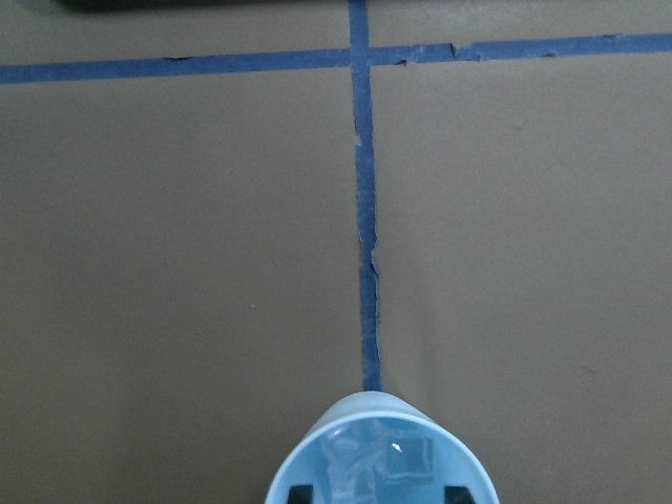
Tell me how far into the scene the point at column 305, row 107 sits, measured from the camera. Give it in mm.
approx. 251 millimeters
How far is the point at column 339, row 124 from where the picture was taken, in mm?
approx. 250 millimeters
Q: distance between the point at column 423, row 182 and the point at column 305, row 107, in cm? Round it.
approx. 7 centimeters
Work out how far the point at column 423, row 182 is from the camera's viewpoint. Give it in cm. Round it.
approx. 25 centimeters
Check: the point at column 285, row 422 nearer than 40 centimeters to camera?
yep
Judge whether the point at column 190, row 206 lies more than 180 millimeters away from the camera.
yep
